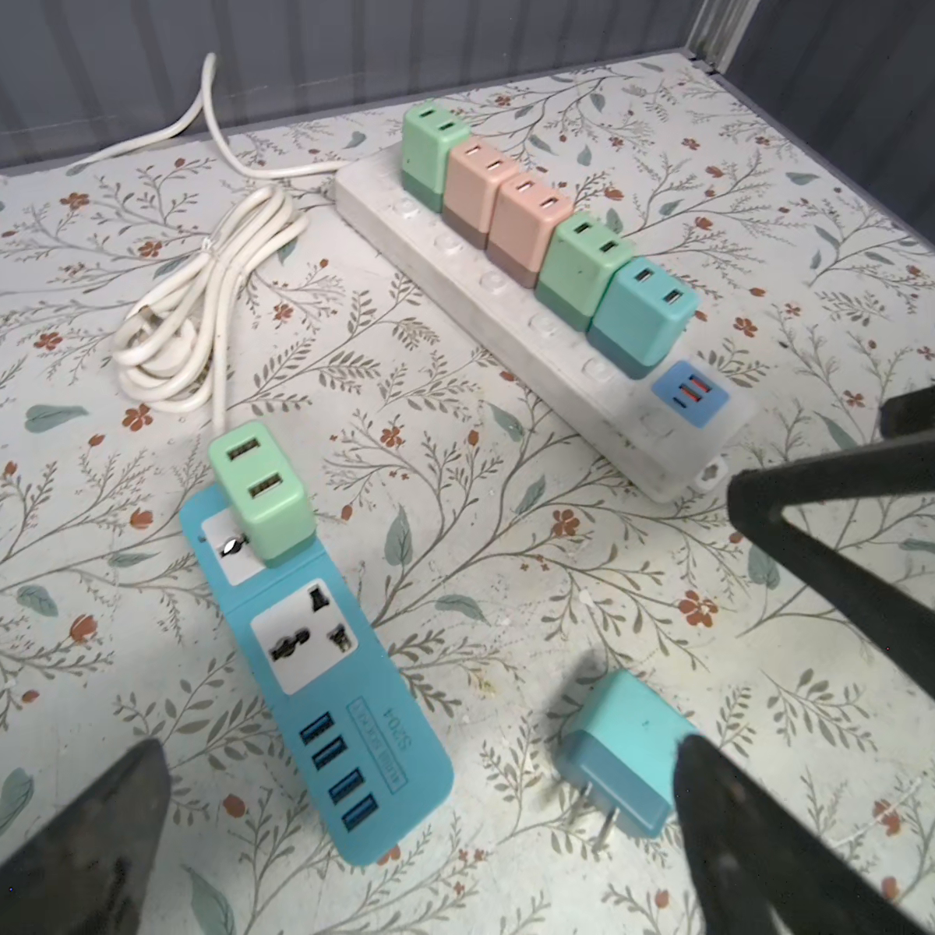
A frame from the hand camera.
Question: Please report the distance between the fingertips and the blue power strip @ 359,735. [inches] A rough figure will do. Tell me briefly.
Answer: 5 inches from the fingertips.

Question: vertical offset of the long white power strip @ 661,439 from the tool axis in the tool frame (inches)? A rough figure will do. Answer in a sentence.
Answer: Shift 1 inch down.

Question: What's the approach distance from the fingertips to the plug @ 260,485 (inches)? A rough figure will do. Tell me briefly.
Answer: Still 4 inches.

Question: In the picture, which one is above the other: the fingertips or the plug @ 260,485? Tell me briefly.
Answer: The plug @ 260,485 appears above the fingertips in the picture.

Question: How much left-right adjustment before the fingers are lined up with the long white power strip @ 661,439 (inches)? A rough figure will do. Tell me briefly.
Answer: Best guess: 5 inches right.

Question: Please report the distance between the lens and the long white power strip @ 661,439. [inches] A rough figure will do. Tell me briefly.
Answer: 11 inches or so.

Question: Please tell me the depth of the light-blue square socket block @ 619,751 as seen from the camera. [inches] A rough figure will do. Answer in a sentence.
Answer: The depth is 8 inches.

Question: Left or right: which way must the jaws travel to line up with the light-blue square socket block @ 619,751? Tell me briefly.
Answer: My answer: right.

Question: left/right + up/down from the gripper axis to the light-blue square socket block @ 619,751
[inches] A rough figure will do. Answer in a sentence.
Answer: Go 3 inches right and 4 inches down.

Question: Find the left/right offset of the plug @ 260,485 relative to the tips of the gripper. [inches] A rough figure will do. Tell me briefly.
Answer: Approximately 2 inches left.

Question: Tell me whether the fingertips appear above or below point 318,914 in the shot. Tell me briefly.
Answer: The fingertips appear above point 318,914 in the shot.

